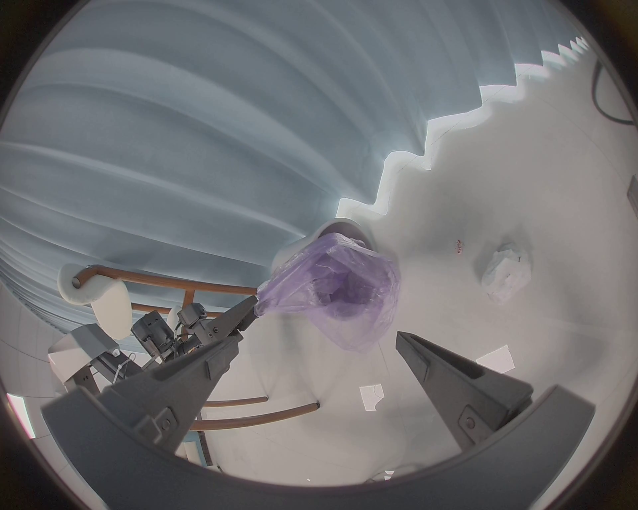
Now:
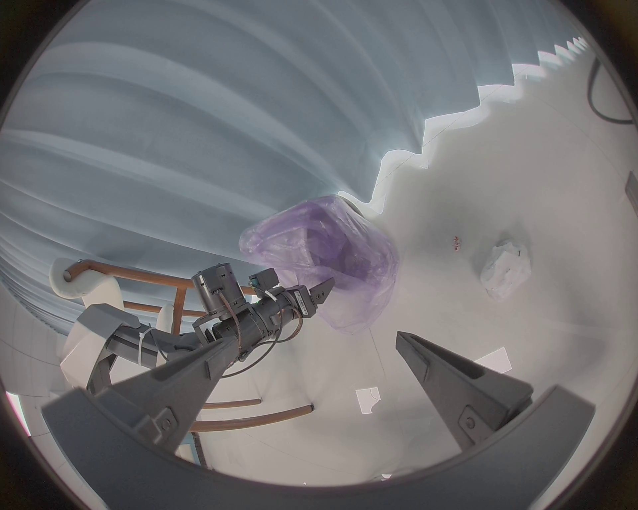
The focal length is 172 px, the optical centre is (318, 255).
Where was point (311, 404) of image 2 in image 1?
[317, 402]
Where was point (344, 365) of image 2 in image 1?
[348, 363]
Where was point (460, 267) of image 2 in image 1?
[461, 269]
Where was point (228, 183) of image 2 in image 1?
[234, 188]
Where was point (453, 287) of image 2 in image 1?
[455, 289]
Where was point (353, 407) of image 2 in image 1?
[357, 405]
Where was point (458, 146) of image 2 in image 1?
[461, 147]
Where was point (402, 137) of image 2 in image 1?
[405, 139]
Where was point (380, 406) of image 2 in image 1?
[384, 404]
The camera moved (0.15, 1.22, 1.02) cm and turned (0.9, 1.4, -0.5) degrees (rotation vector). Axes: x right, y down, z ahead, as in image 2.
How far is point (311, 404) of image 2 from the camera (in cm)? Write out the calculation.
Match in image 1: (317, 402)
Lens distortion: too large to triangulate
Depth ~ 38.9 cm
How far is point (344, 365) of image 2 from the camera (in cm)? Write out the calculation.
Match in image 1: (348, 363)
Lens distortion: too large to triangulate
Depth ~ 37.4 cm
